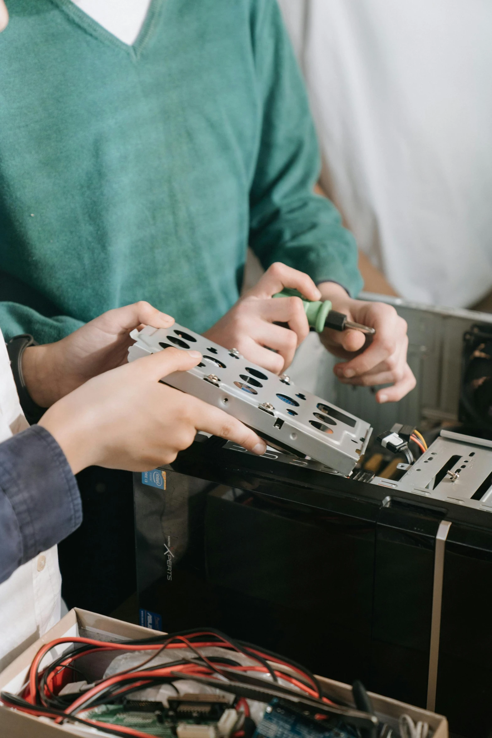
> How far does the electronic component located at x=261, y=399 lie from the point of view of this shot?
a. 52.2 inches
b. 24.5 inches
b
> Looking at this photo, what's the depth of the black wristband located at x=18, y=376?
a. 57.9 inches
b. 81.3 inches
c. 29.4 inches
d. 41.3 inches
c
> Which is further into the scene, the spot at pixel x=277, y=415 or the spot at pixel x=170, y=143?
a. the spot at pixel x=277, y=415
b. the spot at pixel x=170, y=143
b
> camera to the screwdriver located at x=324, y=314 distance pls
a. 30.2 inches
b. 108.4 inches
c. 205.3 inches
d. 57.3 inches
a
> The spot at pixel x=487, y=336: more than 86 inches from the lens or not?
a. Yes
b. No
b
